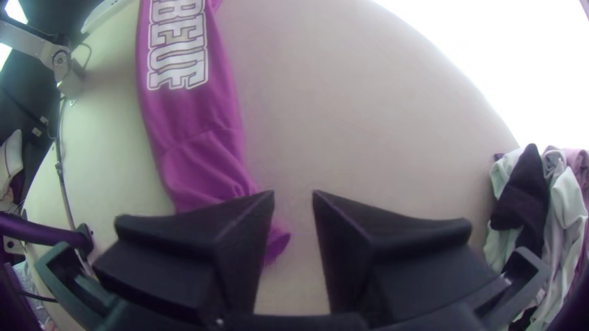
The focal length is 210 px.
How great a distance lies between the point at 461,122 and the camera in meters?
0.277

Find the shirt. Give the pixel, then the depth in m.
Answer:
[202, 154], 0.196 m

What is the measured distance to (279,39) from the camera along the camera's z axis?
0.314m

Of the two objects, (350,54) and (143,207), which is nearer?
(143,207)

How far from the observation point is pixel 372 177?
23.4cm

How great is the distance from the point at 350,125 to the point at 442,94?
0.200 meters

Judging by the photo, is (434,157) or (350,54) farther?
(350,54)

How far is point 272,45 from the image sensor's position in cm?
30.8

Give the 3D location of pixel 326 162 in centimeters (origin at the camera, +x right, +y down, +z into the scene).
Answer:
(3.6, 2.5, 23.8)

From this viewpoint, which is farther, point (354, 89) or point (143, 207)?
point (354, 89)

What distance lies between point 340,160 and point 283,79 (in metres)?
0.132

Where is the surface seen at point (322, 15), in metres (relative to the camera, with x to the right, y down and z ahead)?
(0.052, -0.241, 0.350)

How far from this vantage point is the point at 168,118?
20.1cm

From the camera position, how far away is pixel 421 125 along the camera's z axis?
26.7cm

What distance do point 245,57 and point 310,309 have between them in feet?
1.123

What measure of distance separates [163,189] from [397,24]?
0.510 meters

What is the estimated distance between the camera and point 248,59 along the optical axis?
0.293m

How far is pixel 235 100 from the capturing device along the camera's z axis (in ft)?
0.739
